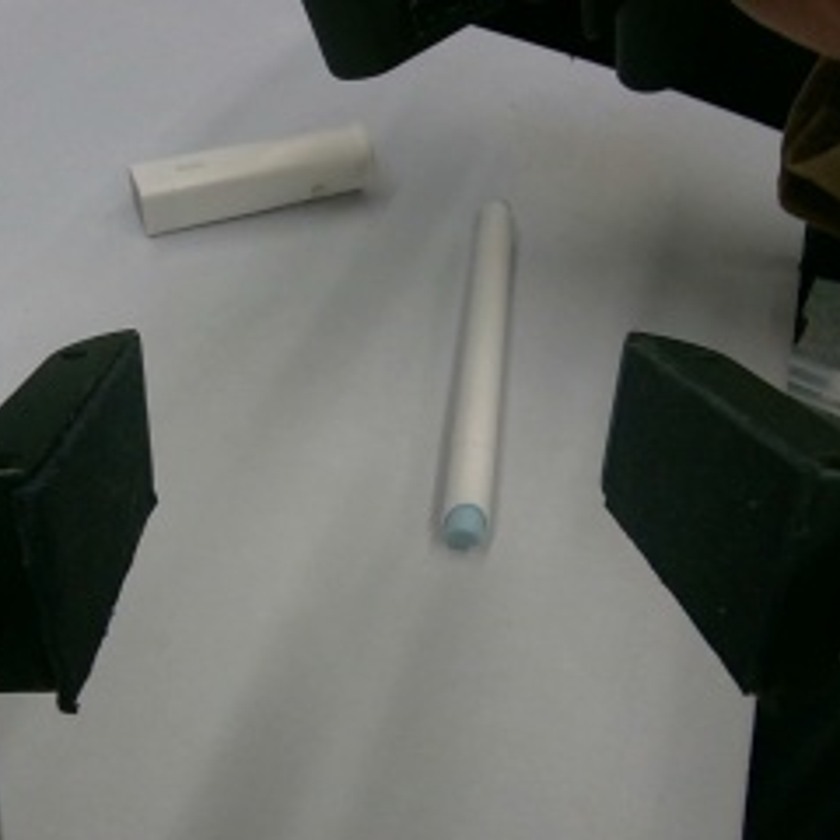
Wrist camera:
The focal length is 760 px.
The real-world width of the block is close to 23mm.
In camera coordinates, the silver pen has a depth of 239mm.
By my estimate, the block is 271mm from the camera.
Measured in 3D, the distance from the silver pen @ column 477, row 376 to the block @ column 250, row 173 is 110mm.
